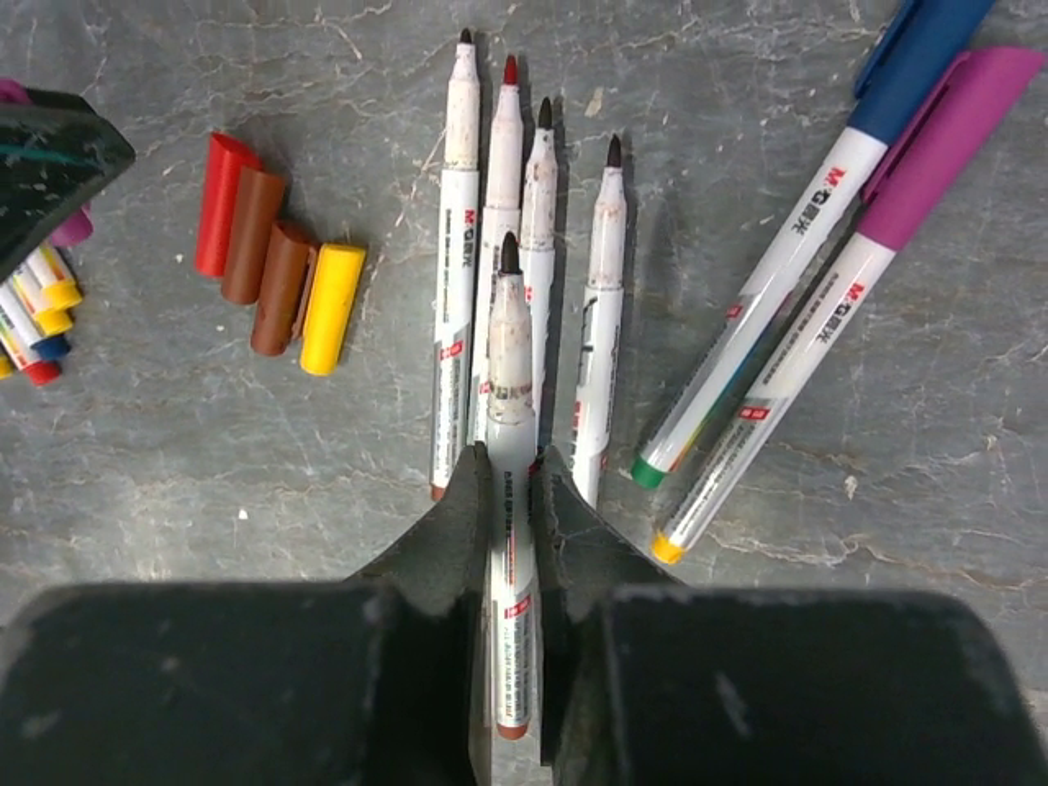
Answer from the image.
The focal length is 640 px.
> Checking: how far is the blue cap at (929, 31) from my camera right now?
12.4 cm
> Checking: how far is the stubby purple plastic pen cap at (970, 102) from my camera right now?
12.5 cm
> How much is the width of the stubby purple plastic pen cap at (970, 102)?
1.4 cm
